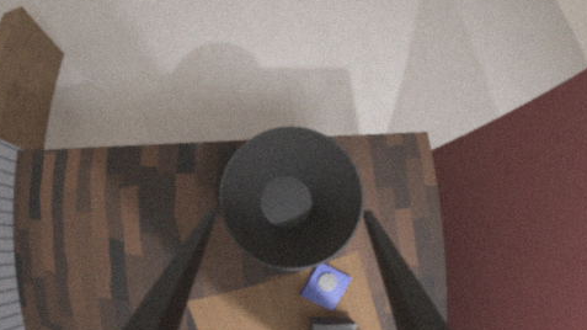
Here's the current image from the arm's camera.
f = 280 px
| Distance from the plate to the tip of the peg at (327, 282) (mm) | 6 mm |
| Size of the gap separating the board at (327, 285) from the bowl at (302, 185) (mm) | 71 mm |
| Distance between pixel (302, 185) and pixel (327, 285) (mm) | 212 mm |
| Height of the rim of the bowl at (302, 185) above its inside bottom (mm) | 120 mm |
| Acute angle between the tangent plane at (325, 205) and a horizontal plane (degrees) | 62 deg |
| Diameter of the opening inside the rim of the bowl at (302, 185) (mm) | 229 mm |
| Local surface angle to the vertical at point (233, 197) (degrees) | 27 deg |
